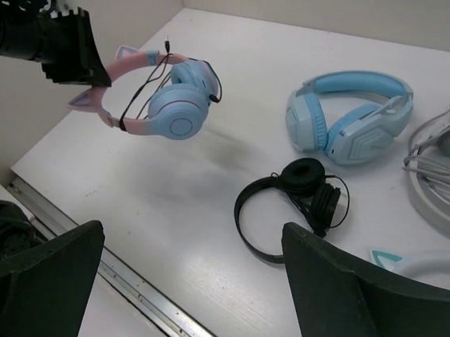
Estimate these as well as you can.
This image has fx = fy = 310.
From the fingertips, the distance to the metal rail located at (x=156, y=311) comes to 38.3 centimetres.
